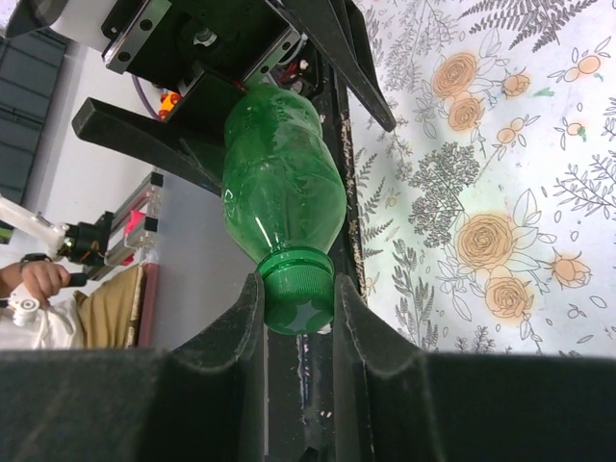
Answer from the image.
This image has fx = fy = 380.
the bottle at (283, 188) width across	0.056 m.
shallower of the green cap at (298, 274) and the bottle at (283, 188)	The green cap.
